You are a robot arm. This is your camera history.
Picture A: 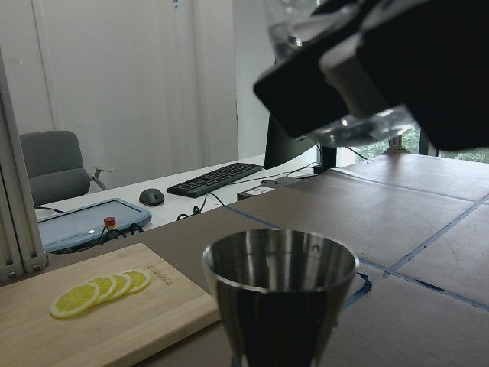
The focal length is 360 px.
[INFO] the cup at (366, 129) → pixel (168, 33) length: 2.77 m
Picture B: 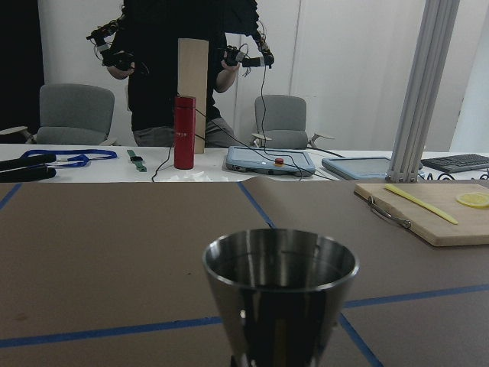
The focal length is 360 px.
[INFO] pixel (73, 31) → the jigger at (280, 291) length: 2.47 m
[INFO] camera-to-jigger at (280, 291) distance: 0.17 m
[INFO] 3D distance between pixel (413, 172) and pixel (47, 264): 0.75 m
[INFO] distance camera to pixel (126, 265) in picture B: 0.42 m
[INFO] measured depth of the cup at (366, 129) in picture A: 0.14 m
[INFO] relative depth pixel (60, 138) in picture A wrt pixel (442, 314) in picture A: 1.73 m
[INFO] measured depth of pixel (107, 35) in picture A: 2.40 m
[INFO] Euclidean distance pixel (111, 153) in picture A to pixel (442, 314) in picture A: 2.50 m
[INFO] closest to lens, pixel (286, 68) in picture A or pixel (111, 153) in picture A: Pixel (286, 68) in picture A
